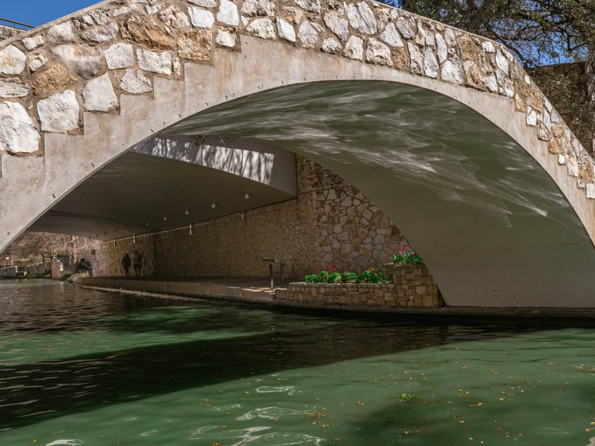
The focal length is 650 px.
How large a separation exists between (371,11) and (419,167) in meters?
3.27

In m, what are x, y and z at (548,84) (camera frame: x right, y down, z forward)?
(6.44, -3.55, 16.58)

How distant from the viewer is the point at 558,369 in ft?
22.2

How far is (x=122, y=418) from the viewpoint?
554cm

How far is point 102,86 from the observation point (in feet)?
14.5

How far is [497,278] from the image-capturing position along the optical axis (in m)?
11.1

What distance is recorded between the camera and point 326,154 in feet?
30.0

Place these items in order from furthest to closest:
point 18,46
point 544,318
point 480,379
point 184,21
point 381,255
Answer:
point 381,255, point 544,318, point 480,379, point 184,21, point 18,46

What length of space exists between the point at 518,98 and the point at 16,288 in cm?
3073

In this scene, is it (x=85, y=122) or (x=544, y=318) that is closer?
(x=85, y=122)

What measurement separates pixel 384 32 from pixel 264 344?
191 inches

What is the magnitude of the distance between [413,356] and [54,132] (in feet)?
17.4

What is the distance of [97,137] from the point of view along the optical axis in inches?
171

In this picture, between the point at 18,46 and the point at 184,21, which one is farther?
the point at 184,21

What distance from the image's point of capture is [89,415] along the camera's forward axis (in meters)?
5.71

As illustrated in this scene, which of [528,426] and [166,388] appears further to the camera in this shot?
[166,388]

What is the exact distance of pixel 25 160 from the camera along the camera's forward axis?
4.01 m

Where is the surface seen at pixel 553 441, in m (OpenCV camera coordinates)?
(1.71, 1.46, 4.38)

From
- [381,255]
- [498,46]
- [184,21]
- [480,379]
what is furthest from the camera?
[381,255]

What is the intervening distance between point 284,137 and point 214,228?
16511mm

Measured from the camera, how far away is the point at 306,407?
220 inches

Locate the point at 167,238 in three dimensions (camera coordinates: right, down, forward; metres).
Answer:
(-5.70, 0.65, 28.98)

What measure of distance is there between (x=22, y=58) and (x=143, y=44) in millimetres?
868
